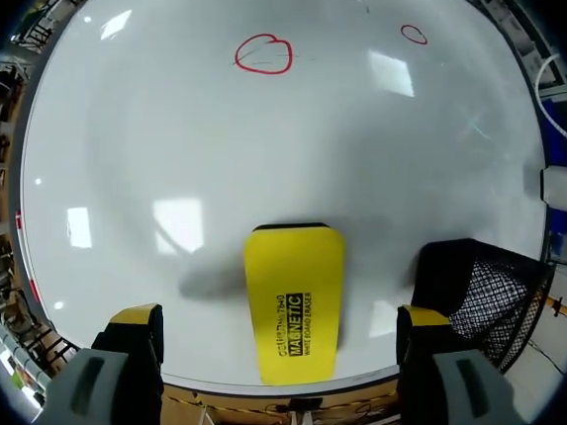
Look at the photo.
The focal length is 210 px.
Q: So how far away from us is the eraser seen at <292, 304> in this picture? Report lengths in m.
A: Roughly 0.100 m.
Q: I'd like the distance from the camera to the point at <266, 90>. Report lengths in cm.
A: Roughly 11.3 cm.
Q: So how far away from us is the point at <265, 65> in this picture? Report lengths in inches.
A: Roughly 4.4 in.
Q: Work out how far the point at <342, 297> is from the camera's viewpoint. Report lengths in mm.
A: Roughly 129 mm.
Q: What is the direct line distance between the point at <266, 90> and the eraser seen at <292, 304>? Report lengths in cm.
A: Roughly 12.5 cm.
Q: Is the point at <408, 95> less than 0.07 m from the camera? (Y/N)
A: N.
